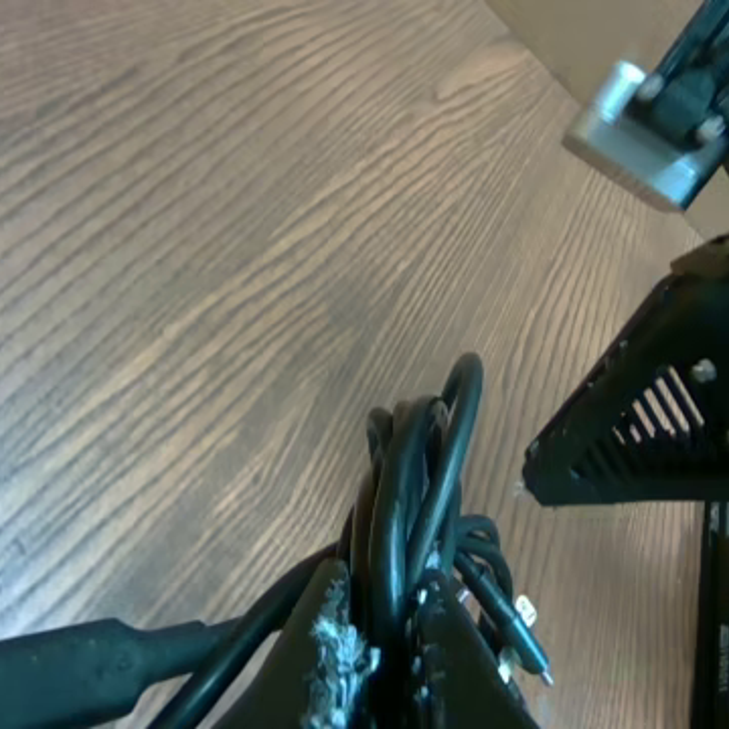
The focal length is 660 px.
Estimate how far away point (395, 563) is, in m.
0.091
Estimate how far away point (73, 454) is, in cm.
25.1
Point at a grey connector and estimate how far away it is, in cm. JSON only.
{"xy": [661, 171], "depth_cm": 18.1}
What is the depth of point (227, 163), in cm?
37.4
